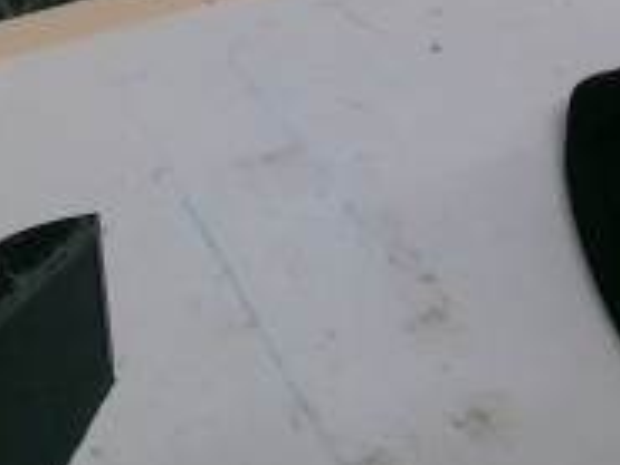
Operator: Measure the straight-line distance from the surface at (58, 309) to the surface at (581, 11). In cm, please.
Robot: about 35.4cm
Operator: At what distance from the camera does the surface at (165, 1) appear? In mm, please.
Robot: about 404mm
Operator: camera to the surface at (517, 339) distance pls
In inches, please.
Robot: about 9.3in
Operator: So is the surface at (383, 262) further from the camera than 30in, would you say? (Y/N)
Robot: N
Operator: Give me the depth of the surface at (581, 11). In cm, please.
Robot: about 37.1cm
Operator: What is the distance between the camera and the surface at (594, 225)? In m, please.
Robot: about 0.262m
